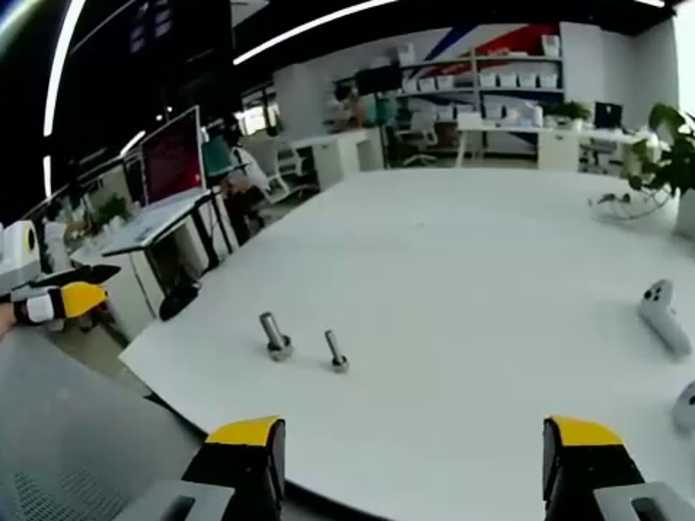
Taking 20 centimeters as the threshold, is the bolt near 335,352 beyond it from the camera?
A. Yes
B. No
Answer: A
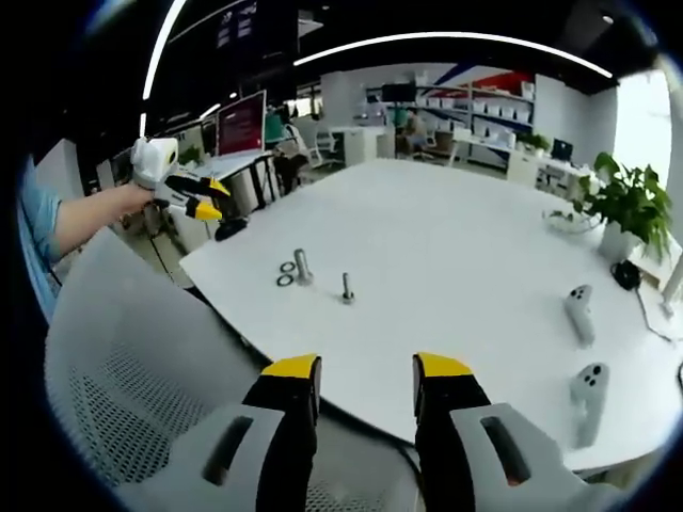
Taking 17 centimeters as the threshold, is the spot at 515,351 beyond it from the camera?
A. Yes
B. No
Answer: A
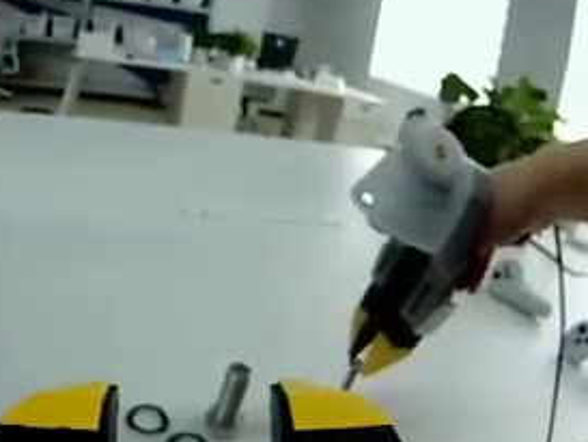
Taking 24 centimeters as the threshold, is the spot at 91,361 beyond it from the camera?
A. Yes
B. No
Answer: A
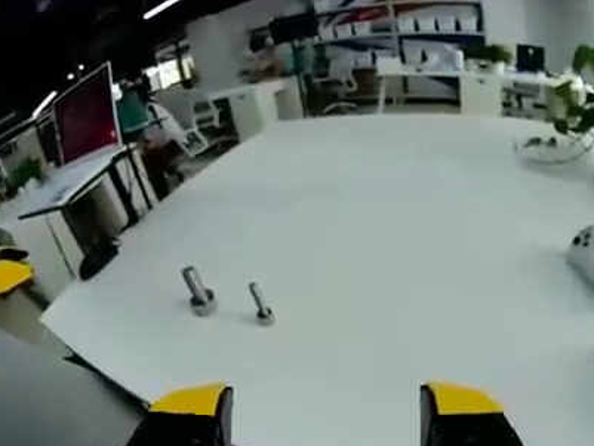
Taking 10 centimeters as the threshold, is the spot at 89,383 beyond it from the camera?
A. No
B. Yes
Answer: B
